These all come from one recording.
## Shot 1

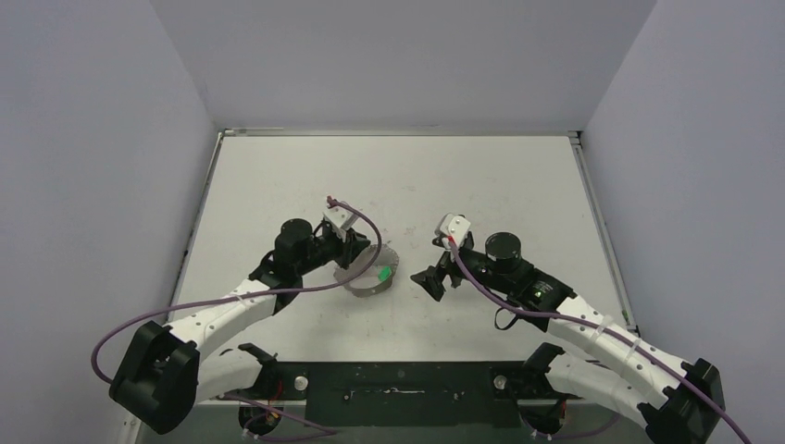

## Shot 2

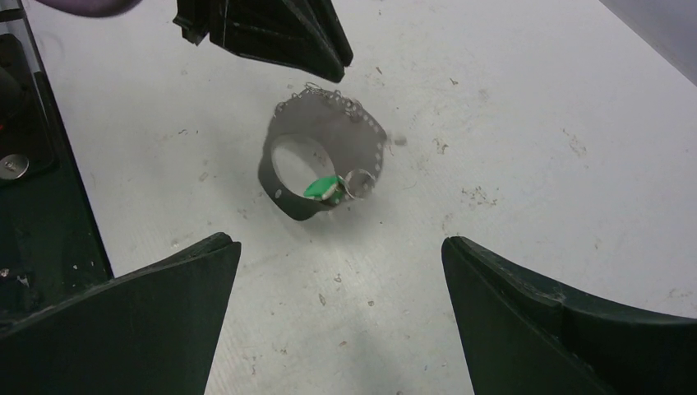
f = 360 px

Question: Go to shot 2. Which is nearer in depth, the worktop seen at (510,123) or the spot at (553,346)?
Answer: the spot at (553,346)

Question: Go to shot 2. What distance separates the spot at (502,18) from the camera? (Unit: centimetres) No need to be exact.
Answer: 48 cm

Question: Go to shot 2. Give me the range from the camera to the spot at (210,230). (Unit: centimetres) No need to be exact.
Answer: 35 cm

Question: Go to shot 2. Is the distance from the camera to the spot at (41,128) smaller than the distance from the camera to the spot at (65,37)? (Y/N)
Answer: Y

